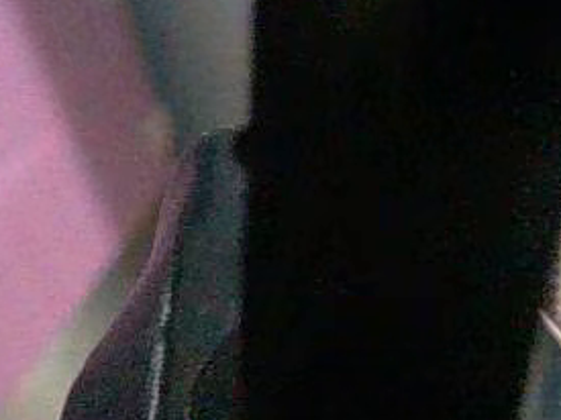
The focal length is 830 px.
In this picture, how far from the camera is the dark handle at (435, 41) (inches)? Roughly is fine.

2

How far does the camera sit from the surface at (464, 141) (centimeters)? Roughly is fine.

5

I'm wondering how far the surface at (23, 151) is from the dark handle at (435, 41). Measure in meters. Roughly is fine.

0.56

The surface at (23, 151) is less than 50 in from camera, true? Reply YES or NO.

YES

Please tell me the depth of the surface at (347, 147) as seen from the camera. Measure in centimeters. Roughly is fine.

5

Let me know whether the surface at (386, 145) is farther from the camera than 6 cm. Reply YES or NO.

NO

